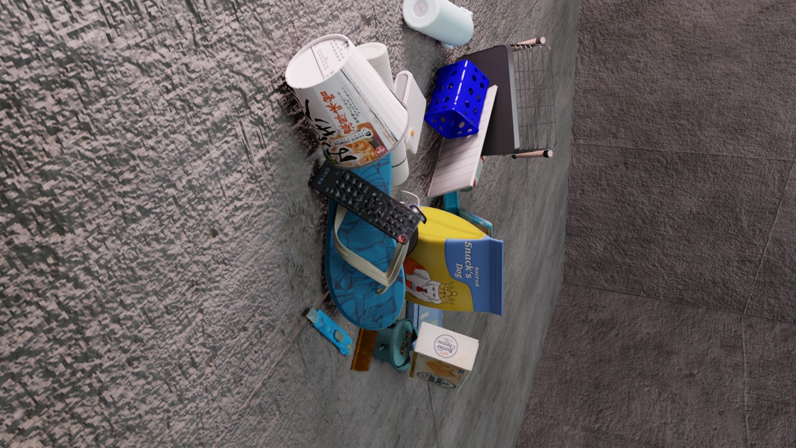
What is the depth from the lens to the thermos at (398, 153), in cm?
85.3
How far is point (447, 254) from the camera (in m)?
0.940
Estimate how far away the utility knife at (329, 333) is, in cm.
84.5
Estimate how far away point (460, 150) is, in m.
1.114
